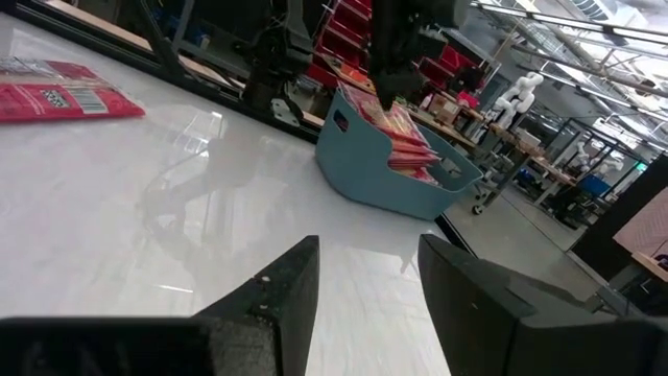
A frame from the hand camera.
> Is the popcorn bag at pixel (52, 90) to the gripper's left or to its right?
Left.
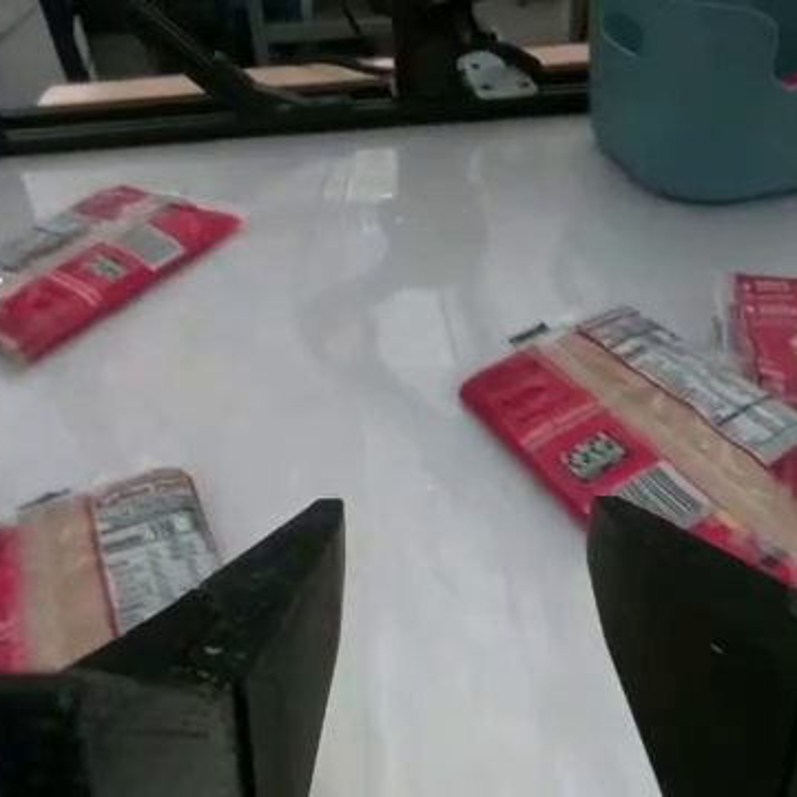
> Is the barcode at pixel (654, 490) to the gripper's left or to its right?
Right.
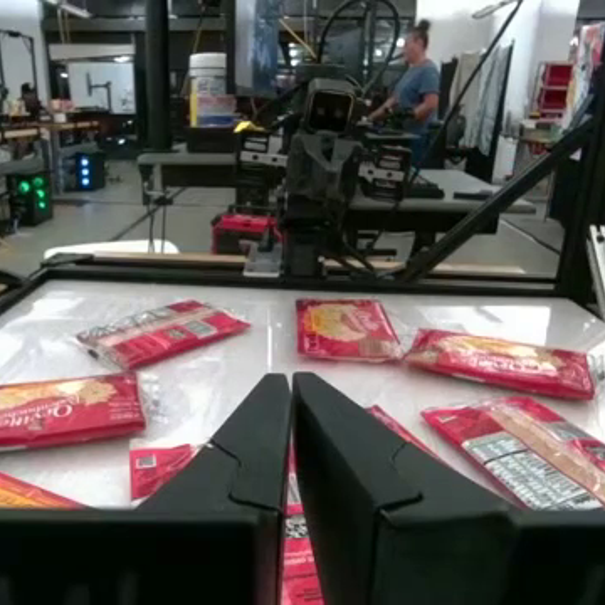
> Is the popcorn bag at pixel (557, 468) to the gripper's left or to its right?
Right.
